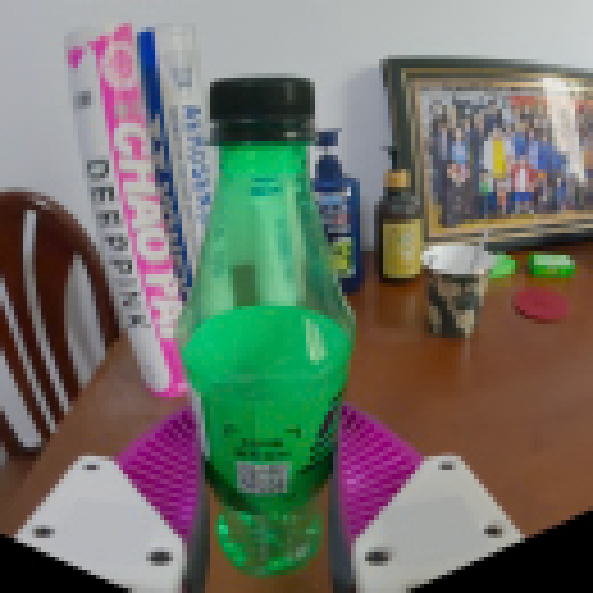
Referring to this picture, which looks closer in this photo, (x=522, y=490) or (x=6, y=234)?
(x=522, y=490)

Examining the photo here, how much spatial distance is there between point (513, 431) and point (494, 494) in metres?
0.08

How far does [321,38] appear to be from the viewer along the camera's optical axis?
1.944ft

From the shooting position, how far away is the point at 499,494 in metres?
0.27

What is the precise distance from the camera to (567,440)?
0.958 ft

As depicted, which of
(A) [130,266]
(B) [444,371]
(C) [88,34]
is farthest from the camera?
(B) [444,371]

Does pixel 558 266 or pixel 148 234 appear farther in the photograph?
pixel 558 266

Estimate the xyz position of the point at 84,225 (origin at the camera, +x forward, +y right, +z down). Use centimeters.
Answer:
(74.4, -44.3, -14.0)

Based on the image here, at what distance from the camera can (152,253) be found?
1.203 feet

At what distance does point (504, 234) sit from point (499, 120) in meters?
0.21

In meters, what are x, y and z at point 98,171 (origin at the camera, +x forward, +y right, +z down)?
(0.310, -0.175, -0.108)

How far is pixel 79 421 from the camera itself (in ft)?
1.28

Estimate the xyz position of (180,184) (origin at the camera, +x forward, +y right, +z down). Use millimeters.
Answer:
(412, -127, -121)

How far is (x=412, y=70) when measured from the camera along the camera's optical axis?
22.41 inches

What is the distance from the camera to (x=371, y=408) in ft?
1.28

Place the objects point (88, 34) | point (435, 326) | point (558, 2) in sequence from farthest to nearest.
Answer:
point (558, 2) > point (435, 326) > point (88, 34)

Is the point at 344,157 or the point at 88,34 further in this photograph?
the point at 344,157

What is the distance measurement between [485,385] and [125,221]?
401mm

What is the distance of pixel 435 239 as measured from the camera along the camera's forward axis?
0.67 meters

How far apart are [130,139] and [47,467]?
1.121ft

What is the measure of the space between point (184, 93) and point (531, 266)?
1.905 feet

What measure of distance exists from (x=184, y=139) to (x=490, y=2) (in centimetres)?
66.3

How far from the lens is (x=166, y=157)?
1.308ft
